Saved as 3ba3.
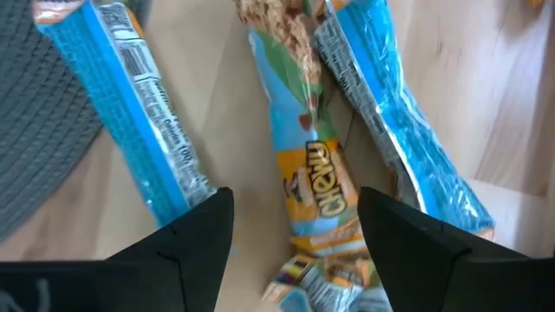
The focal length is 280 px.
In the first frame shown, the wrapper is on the left.
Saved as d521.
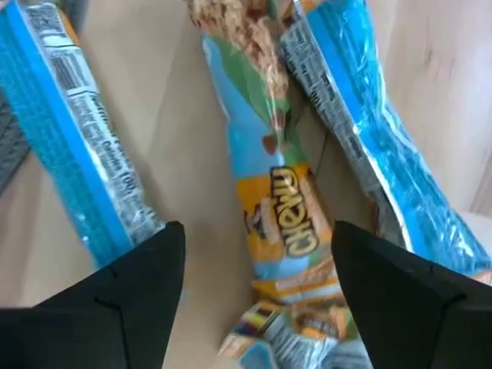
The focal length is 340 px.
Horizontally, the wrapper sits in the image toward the left.
